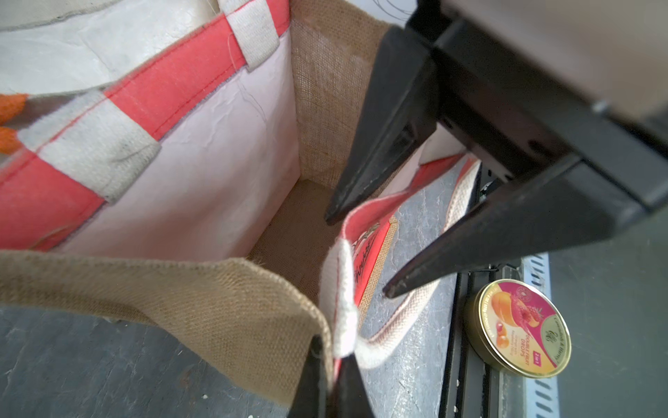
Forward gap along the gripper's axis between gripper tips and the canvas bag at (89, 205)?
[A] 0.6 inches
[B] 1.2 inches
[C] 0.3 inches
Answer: [B]
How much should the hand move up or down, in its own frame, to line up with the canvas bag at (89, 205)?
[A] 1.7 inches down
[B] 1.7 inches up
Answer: [B]
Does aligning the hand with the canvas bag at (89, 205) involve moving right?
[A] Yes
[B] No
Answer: [B]
